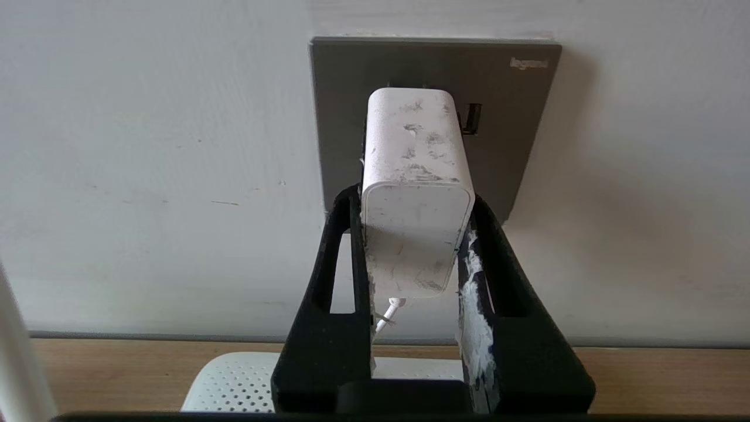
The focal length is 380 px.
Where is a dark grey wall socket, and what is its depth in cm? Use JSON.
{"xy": [515, 129], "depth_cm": 16.1}
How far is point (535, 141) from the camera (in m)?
0.175
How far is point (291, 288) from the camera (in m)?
0.242
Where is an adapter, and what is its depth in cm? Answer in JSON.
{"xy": [416, 176], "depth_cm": 10.3}
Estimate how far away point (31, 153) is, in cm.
18.3
